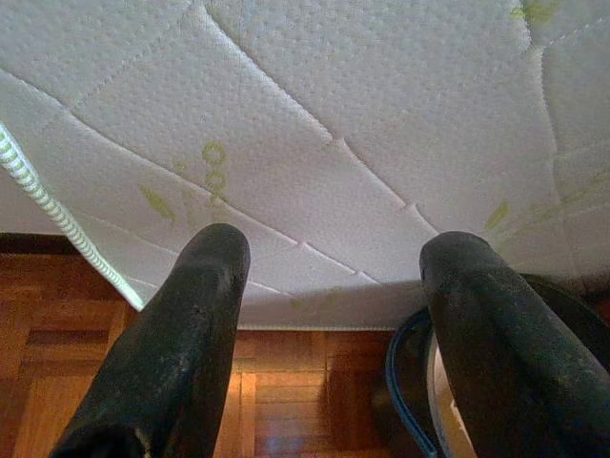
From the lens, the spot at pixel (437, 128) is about 22 cm away.
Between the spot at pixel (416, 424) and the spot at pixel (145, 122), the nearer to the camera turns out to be the spot at pixel (145, 122).
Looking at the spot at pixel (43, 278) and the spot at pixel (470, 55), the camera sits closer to the spot at pixel (470, 55).
